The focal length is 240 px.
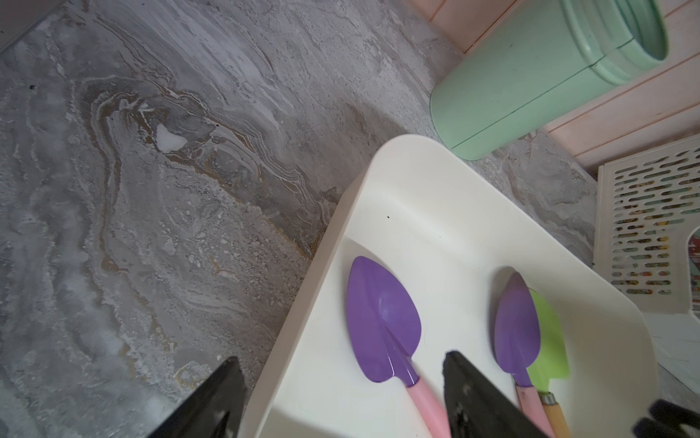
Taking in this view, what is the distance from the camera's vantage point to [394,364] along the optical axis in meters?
0.21

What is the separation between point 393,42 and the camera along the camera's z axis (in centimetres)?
29.2

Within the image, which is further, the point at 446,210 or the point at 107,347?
the point at 446,210

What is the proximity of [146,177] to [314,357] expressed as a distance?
17.7 centimetres

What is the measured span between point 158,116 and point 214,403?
196 millimetres

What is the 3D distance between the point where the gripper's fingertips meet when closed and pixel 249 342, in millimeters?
113

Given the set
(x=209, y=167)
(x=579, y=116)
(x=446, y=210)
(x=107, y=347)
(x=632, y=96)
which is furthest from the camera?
(x=579, y=116)

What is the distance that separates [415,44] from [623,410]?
17.08 inches

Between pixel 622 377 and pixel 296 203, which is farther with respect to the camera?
pixel 622 377

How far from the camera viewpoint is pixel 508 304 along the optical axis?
0.25 m

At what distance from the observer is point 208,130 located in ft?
0.64

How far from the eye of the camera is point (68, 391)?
0.462 ft

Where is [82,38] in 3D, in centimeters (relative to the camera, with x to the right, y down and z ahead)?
(-18.7, -12.5, 17.5)

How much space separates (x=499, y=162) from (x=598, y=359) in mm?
235

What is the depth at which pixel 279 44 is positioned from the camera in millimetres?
234

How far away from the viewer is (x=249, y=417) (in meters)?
0.15

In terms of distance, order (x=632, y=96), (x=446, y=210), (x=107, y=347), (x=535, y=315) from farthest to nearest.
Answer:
(x=632, y=96), (x=535, y=315), (x=446, y=210), (x=107, y=347)

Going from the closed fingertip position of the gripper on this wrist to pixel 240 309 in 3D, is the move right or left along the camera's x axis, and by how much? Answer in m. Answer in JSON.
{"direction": "left", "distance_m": 0.077}

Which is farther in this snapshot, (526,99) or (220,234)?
(526,99)

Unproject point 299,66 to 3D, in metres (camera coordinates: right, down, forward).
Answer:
(-0.043, -0.143, 0.237)

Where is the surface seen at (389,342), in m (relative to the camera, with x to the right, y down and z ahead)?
(0.039, 0.094, 0.208)

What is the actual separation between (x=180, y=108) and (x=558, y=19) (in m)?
0.29

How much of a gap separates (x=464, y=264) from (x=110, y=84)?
13.35 inches

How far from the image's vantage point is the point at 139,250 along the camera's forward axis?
0.17 m

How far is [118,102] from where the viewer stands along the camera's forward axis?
0.18 meters

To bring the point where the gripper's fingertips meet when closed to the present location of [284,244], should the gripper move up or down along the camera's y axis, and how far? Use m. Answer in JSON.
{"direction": "up", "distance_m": 0.034}

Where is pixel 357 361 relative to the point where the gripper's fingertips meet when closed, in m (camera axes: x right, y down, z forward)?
(0.011, 0.056, 0.109)
